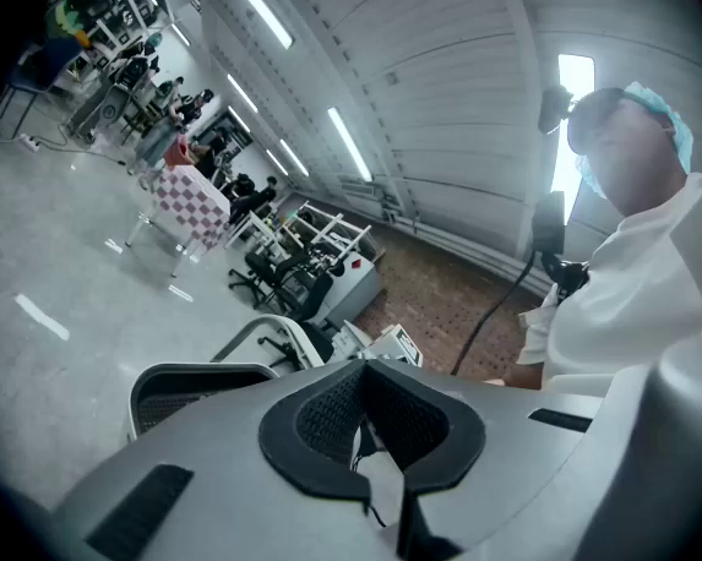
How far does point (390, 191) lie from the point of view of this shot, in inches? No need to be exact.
116 inches
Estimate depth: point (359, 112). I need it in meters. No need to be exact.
1.76 meters
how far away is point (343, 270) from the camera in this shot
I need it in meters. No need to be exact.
1.93 meters
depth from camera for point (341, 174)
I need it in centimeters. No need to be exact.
370 centimeters
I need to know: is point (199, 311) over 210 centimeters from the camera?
no
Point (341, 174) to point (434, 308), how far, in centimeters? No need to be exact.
332 centimeters
